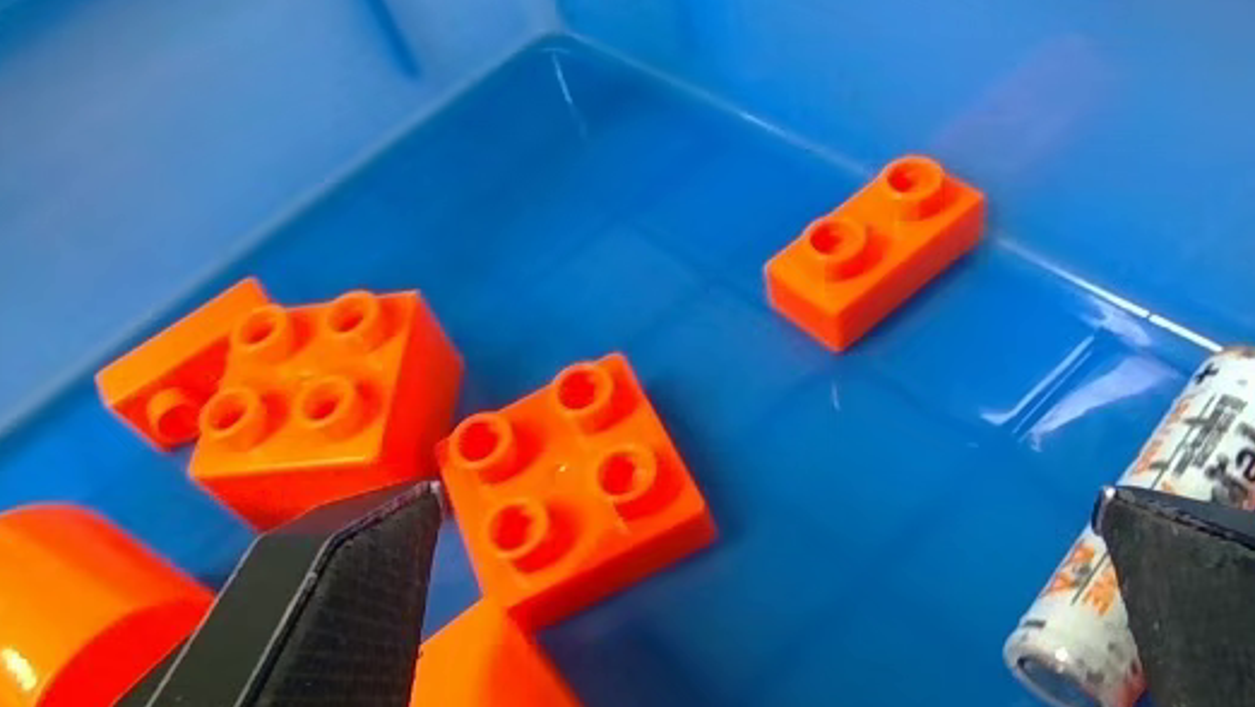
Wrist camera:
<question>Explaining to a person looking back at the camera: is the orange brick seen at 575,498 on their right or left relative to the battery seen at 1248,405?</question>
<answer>right</answer>
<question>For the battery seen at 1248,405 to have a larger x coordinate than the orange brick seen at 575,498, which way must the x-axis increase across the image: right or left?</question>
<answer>right</answer>
